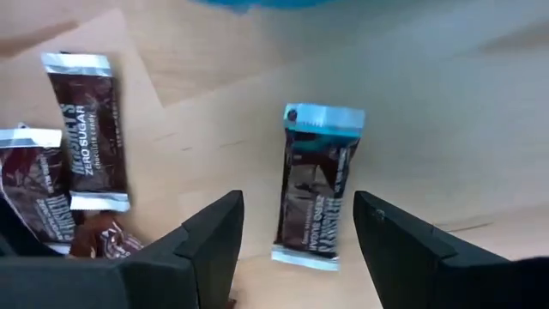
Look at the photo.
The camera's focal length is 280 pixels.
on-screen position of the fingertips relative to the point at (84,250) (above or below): Above.
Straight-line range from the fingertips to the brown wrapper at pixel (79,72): 11.4 centimeters.
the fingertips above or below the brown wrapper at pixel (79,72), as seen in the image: Below.
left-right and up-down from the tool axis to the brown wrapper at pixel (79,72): Left: 9.8 centimeters; up: 4.9 centimeters.
